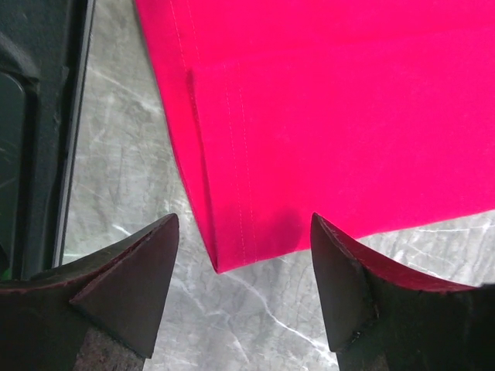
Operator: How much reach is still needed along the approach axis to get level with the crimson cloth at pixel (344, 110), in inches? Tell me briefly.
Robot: Still 1.9 inches.
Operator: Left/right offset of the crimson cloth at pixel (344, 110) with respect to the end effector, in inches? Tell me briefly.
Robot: It comes to 2.0 inches right.
